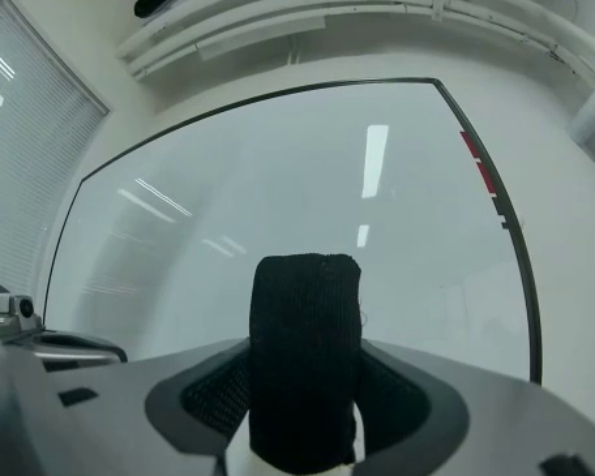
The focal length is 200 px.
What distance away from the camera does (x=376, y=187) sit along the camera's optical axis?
0.817ft

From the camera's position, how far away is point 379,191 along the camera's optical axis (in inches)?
9.70

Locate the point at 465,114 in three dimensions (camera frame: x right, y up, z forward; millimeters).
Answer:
(305, 230, 259)

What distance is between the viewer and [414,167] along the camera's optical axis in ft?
0.811

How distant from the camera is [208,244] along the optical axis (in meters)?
0.277

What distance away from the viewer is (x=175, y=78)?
1366 mm

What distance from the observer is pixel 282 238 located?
25.3 centimetres

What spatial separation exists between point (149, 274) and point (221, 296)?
0.510 ft

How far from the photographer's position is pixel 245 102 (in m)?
0.399

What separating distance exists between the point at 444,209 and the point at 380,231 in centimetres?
9.3

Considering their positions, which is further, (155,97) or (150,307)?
(155,97)

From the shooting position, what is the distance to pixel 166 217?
32.1cm

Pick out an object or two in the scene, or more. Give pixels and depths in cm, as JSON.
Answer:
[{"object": "wide spread", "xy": [303, 386], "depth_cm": 8.3}, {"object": "eraser", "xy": [303, 341], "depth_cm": 9.1}]

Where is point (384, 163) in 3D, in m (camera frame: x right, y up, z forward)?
(0.124, 0.107, 0.260)

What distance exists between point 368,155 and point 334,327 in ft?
0.849

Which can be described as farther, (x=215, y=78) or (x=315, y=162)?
(x=215, y=78)

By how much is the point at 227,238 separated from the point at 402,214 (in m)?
0.236

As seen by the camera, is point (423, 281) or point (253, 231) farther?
point (253, 231)
